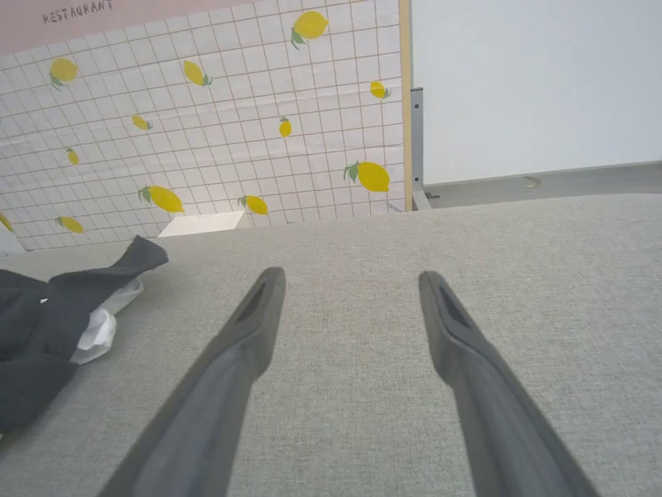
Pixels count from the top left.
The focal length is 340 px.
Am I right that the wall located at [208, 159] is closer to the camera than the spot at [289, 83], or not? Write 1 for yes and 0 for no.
0

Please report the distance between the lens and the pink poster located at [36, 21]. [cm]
72.6 cm

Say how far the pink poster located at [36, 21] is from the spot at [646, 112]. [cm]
156.1 cm

